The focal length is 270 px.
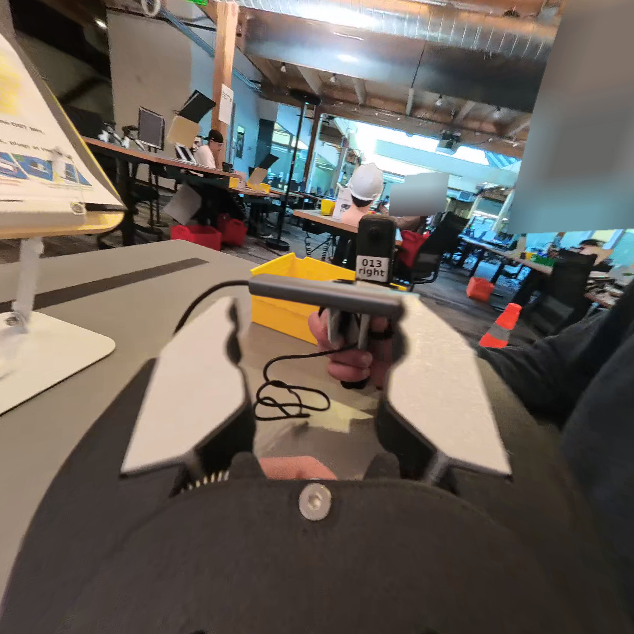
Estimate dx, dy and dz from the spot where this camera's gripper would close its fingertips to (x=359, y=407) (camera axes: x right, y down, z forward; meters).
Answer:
(0.058, 0.137, 0.227)

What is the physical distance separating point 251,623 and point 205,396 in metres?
0.047

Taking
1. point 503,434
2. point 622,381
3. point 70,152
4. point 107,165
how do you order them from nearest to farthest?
point 503,434, point 622,381, point 70,152, point 107,165

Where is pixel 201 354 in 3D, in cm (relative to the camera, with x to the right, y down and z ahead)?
(-3.8, 1.3, 8.8)

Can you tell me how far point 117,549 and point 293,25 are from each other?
5218 millimetres

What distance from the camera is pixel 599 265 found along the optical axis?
280.9 cm

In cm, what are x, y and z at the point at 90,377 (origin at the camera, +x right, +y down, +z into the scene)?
(-26.3, 7.1, 30.8)

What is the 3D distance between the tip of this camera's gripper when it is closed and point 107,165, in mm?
3221

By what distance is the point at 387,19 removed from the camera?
9.279ft

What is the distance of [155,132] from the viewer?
2820 mm

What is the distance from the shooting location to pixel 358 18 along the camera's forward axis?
288.1 centimetres

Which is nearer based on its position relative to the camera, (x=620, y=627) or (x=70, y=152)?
(x=620, y=627)

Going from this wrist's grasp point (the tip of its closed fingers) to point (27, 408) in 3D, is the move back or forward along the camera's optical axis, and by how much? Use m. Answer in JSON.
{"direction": "forward", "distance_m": 0.116}

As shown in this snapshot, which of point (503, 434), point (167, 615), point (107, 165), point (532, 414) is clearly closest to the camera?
point (167, 615)

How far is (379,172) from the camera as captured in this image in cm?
158.9

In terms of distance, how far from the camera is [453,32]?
2768mm

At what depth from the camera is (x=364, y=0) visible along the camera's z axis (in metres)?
2.769

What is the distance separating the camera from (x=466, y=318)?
10.518ft

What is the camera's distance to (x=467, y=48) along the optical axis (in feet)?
9.333

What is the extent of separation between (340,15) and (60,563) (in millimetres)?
4388

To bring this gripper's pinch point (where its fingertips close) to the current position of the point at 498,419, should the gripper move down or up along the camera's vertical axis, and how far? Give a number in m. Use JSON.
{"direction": "down", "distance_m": 0.036}

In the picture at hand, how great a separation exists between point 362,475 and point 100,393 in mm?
298

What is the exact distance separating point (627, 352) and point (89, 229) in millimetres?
557

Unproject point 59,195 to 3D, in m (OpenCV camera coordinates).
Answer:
(-0.261, -0.123, 0.270)

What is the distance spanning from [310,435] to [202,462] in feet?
0.882

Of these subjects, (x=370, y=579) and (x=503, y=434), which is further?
(x=503, y=434)

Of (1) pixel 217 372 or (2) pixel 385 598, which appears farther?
(1) pixel 217 372
